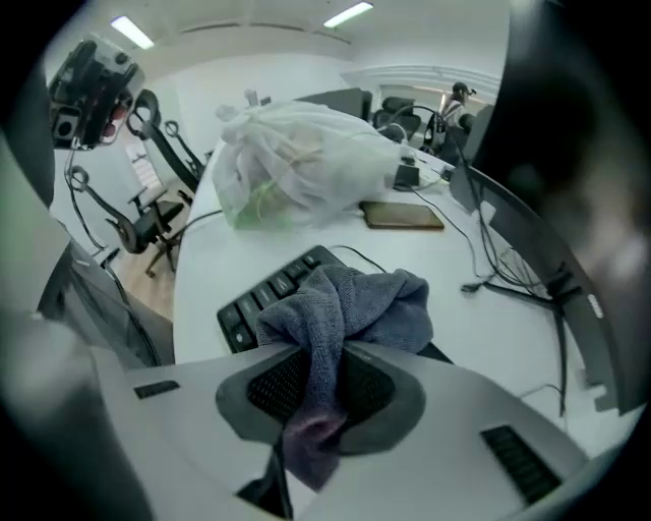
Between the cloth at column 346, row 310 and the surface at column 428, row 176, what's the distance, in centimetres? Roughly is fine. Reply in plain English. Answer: Going straight from the cloth at column 346, row 310 to the surface at column 428, row 176 covers 44 centimeters.
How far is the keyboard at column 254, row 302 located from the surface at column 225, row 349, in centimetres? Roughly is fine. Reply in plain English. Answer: The straight-line distance between the keyboard at column 254, row 302 and the surface at column 225, row 349 is 6 centimeters.
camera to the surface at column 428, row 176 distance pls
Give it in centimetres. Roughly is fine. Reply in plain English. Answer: The surface at column 428, row 176 sits 34 centimeters from the camera.
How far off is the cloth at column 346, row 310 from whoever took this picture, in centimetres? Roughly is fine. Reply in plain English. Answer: The cloth at column 346, row 310 is at a depth of 10 centimeters.
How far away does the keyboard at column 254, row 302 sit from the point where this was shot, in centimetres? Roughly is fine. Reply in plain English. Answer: Measured from the camera, the keyboard at column 254, row 302 is 13 centimeters away.
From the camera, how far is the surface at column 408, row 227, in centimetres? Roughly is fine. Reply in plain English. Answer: The surface at column 408, row 227 appears at a camera distance of 24 centimeters.
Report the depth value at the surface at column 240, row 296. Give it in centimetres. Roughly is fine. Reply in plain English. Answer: The surface at column 240, row 296 is at a depth of 14 centimeters.
